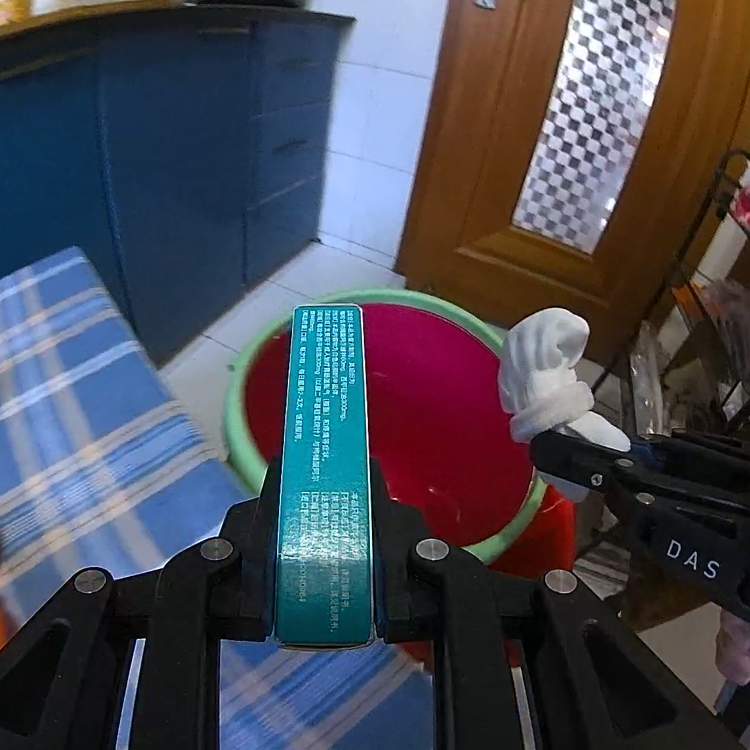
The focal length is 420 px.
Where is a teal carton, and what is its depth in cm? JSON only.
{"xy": [328, 440], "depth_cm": 9.7}
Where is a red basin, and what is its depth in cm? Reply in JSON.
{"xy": [440, 386], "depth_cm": 40.2}
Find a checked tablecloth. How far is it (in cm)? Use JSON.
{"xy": [68, 386], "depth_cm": 24.0}
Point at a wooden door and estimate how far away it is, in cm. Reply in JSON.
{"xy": [576, 101], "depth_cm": 71.2}
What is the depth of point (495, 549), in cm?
21.8
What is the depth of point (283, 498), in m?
0.087
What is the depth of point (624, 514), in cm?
10.5
